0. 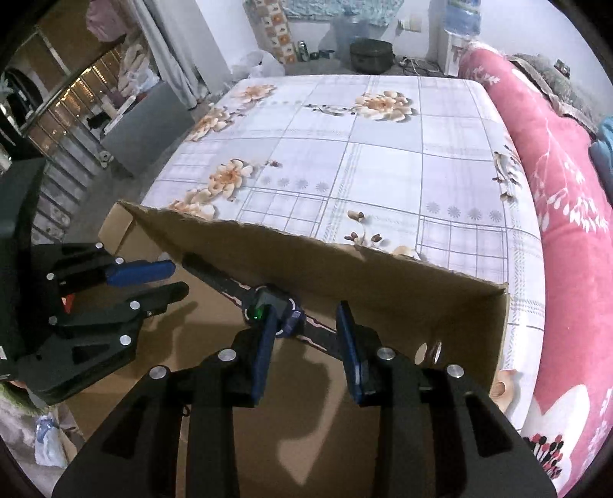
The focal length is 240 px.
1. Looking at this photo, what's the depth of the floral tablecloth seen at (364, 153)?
Seen from the camera, the floral tablecloth seen at (364, 153) lies at a depth of 269 millimeters.
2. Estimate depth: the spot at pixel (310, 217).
In this image, the depth of the spot at pixel (310, 217) is roughly 250 millimeters.
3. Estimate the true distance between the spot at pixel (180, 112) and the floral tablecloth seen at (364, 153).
The distance of the spot at pixel (180, 112) from the floral tablecloth seen at (364, 153) is about 1492 millimeters.
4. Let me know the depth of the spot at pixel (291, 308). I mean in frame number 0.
Seen from the camera, the spot at pixel (291, 308) lies at a depth of 198 millimeters.
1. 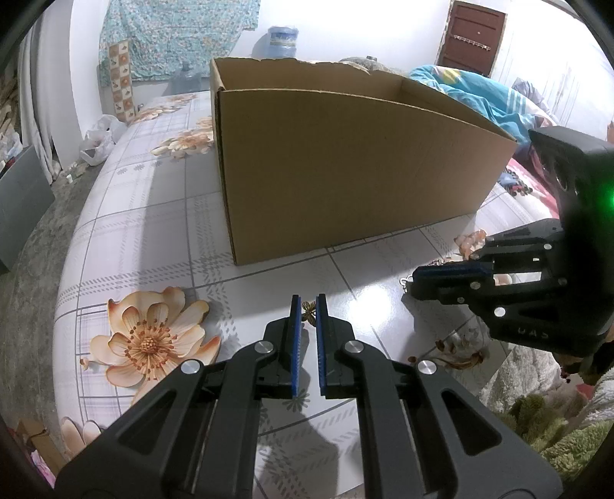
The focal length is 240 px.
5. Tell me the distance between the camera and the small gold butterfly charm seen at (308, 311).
The small gold butterfly charm seen at (308, 311) appears at a camera distance of 138 millimeters.
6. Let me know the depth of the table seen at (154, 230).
The camera sees the table seen at (154, 230) at a depth of 164 millimeters.
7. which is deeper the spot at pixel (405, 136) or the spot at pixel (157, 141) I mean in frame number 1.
Checking the spot at pixel (405, 136) against the spot at pixel (157, 141), the farther from the camera turns out to be the spot at pixel (157, 141).
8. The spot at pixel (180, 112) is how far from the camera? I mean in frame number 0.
Measured from the camera, the spot at pixel (180, 112) is 1180 millimeters away.
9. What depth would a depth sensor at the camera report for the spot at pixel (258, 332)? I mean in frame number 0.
Along the camera's viewing axis, the spot at pixel (258, 332) is 95 millimeters out.
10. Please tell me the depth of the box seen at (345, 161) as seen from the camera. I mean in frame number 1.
The box seen at (345, 161) appears at a camera distance of 120 millimeters.
